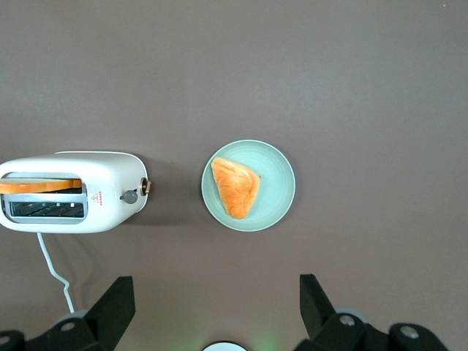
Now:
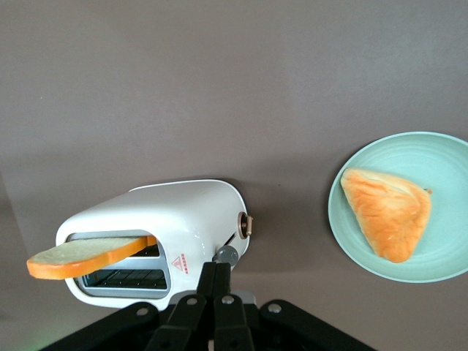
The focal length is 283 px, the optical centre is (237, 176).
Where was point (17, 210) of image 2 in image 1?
out of view
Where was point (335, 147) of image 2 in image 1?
[211, 143]
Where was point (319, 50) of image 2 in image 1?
[209, 80]
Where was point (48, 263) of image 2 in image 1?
[0, 183]
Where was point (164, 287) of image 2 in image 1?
[82, 216]
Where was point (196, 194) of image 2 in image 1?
[113, 158]
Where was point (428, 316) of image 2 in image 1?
[254, 255]
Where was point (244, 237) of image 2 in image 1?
[143, 194]
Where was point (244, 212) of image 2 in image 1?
[145, 178]
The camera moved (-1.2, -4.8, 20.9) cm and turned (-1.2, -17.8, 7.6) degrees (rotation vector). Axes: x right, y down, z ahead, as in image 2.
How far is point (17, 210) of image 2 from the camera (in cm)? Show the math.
Same point in image 1: out of view, so can't triangulate
Estimated depth ≈ 61.4 cm
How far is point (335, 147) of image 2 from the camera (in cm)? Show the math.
Same point in image 1: (211, 143)
Lens distortion: small
Without the rotation = (211, 143) rotated by (1.2, 17.8, -7.6) degrees = (295, 134)
Shift in x = 295 − 335 = -40 px
Pixels from centre = 295 − 237 = 58 px
Depth = (focal length × move right − pixels from centre × move ahead) ÷ shift = (283 × (-1.2) − 58 × 20.9) ÷ (-40) = (-339.6 − 1212.2) ÷ (-40) = -1551.8 ÷ (-40) = 38.8 cm
